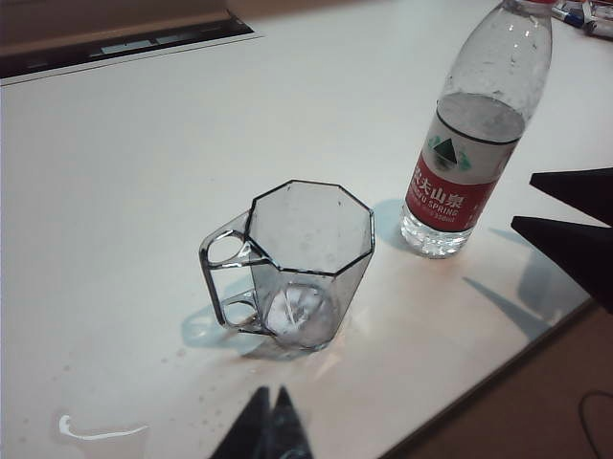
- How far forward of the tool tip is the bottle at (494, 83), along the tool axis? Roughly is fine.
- 0.23 m.
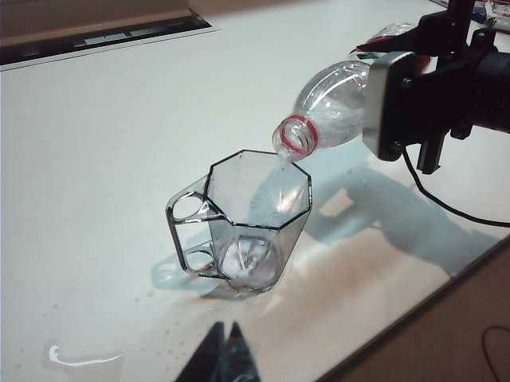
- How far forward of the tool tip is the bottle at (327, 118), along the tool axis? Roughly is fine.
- 0.20 m.
